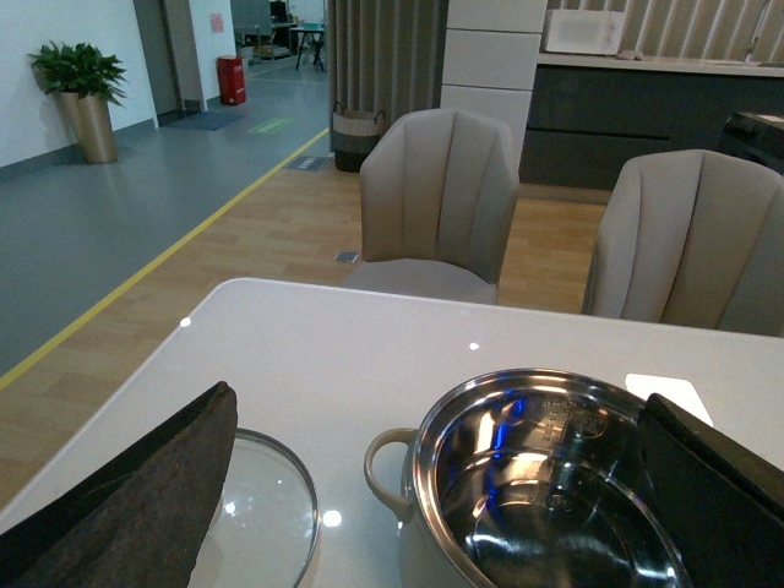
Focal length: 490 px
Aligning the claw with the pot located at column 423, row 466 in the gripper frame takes 1.5 cm right and 21.8 cm down.
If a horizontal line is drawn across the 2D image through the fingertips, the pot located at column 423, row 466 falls below it.
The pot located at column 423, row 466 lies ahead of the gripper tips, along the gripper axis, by 17.5 cm.
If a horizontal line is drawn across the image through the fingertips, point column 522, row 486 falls below it.
